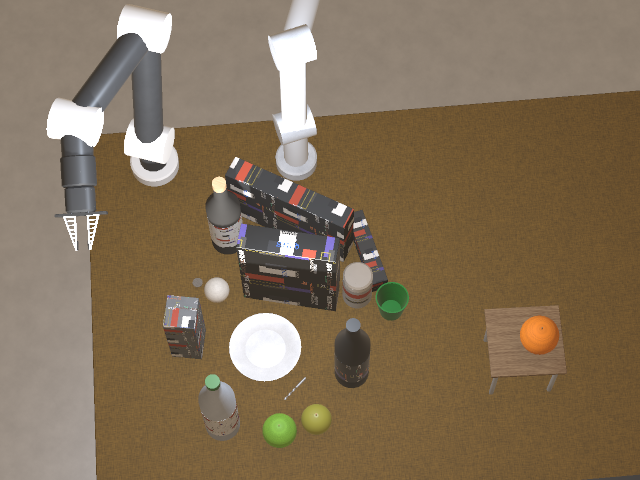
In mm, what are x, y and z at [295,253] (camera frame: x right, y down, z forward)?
(-51, 28, 3115)

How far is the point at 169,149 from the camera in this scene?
134.52 inches

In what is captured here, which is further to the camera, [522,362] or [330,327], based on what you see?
[330,327]

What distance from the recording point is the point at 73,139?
305.0 centimetres

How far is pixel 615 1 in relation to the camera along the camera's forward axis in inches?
172.91

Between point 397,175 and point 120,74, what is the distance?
0.752m

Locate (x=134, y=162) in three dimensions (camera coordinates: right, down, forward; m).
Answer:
(-0.432, -0.181, 3.487)

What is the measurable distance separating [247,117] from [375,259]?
1.019 m

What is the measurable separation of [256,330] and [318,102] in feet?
3.613

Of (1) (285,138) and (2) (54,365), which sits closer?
(1) (285,138)

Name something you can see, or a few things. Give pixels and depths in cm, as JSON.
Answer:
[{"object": "can", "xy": [357, 285], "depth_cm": 326.6}, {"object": "ball", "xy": [216, 290], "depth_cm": 333.7}]

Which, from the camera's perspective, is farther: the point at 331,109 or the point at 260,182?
the point at 331,109

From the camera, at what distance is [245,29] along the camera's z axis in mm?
4366

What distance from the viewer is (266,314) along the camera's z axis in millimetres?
3355

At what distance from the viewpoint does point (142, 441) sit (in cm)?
325.8

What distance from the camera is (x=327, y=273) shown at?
3.171 meters

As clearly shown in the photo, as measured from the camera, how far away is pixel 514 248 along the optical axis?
3430 millimetres

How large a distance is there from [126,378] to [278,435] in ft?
1.238
